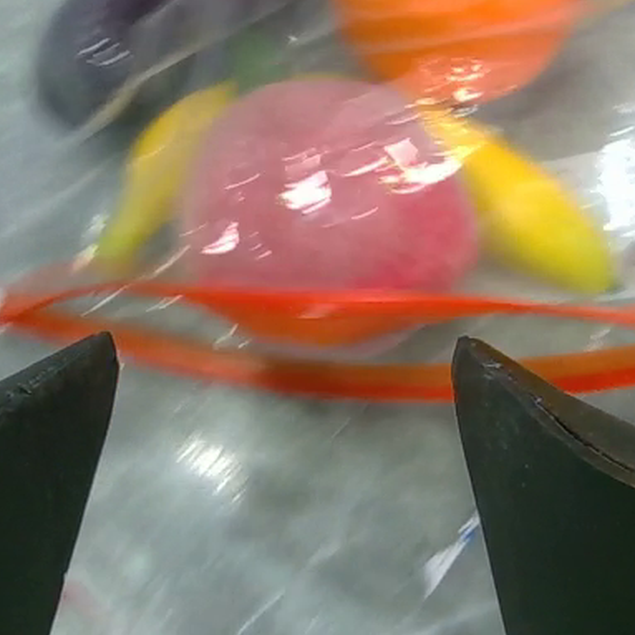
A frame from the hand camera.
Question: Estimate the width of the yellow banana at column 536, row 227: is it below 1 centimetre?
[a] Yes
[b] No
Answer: b

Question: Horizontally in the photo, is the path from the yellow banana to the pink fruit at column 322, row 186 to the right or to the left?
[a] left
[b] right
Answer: a

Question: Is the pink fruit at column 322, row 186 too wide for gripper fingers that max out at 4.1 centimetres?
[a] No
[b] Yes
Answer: b

